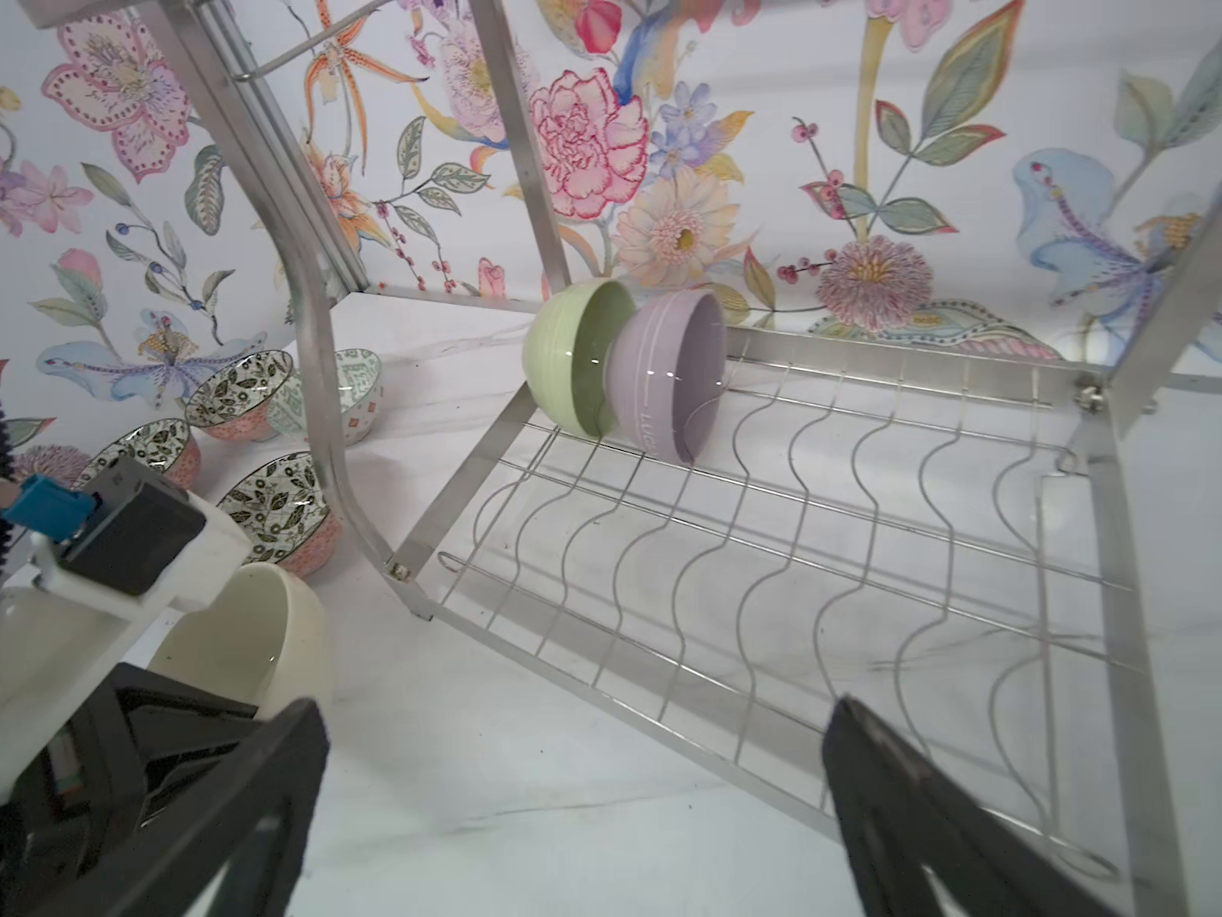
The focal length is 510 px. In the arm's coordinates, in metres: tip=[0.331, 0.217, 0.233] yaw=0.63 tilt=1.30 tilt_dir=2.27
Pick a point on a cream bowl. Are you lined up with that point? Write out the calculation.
Cream bowl: pixel (261, 635)
Going straight down, the gripper lands at: (664, 905)
Error right in the picture ≈ -0.227 m
Error up in the picture ≈ 0.120 m
Picture right, in the arm's axes = (cos(yaw), sin(yaw)) = (cos(0.63), sin(0.63)) = (0.808, 0.589)
Picture up, in the arm's axes = (-sin(yaw), cos(yaw)) = (-0.589, 0.808)
Move = error right × picture right + error up × picture up = -0.227 × (0.808, 0.589) + 0.120 × (-0.589, 0.808) = (-0.254, -0.037) m
New position = tip + move = (0.331, 0.217) + (-0.254, -0.037) = (0.077, 0.180) m
Distance to move = √((-0.254)² + (-0.037)²) = 0.257 m
Lined up (within 0.02 m)? 0.257 ≥ 0.02, so no
